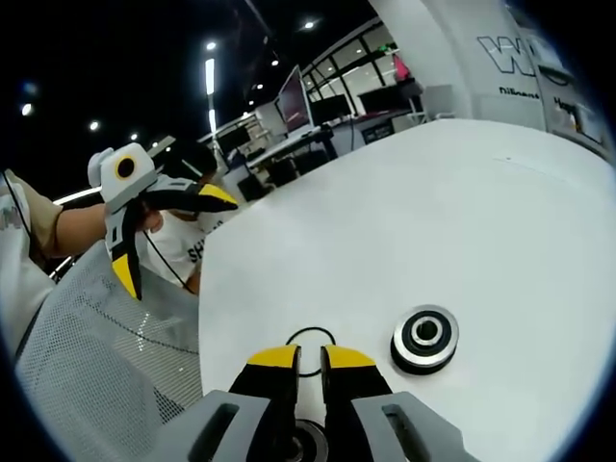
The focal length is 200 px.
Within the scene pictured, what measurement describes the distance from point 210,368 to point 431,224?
0.900 feet

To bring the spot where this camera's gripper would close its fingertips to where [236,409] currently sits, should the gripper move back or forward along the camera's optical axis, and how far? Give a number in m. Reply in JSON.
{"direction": "back", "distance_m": 0.077}

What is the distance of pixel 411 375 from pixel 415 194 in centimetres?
23.9

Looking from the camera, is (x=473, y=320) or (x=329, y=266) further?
(x=329, y=266)

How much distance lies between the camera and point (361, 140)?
6.051ft

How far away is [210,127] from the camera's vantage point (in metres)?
3.88

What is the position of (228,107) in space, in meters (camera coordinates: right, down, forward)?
(-1.846, -3.110, 3.561)

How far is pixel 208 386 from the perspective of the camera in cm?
13.5

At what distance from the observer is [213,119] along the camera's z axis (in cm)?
364.1

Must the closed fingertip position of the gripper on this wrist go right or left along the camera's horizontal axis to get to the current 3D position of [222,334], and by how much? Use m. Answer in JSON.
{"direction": "left", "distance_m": 0.097}

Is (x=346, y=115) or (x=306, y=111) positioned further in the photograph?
(x=346, y=115)

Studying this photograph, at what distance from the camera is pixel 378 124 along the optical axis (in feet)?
5.82

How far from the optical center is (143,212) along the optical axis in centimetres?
19.6

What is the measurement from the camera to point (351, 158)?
1.816ft

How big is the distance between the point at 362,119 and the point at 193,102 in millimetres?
3198

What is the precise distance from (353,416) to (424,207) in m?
0.24

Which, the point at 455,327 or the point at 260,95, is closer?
the point at 455,327

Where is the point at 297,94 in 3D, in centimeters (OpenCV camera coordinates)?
(-4.2, -50.9, 55.3)

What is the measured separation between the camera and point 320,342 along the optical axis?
143mm

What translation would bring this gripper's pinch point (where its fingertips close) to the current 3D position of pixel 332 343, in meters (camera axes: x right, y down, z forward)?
(0.013, 0.011, 0.013)

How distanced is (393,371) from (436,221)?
16.7cm

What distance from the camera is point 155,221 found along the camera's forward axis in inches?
8.66

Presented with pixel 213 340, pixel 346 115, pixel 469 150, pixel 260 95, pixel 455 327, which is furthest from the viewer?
pixel 260 95

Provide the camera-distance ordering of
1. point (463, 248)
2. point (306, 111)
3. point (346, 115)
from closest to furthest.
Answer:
point (463, 248) < point (306, 111) < point (346, 115)

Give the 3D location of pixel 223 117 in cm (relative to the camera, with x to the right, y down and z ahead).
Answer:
(-206.3, -302.7, 384.8)

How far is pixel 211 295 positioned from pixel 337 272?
17.9cm

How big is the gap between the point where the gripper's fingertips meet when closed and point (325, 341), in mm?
22
